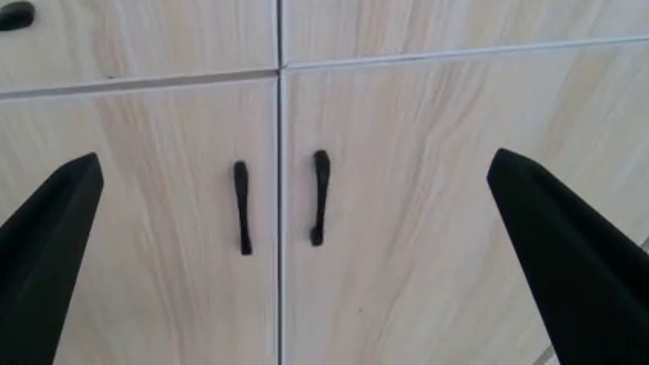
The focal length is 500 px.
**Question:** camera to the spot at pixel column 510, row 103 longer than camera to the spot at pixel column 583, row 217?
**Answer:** Yes

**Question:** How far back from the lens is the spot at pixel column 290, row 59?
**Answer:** Around 39.5 cm

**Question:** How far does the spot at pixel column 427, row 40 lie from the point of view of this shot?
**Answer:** Around 41.8 cm

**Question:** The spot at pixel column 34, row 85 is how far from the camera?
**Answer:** Around 35.5 cm

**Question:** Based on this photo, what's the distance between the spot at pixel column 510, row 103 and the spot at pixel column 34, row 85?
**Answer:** Around 39.7 cm

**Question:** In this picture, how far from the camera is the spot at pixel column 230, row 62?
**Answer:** Around 38.1 cm

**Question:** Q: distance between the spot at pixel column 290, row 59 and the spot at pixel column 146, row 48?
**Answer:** Around 11.1 cm

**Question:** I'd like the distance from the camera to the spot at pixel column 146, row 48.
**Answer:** Around 35.3 cm

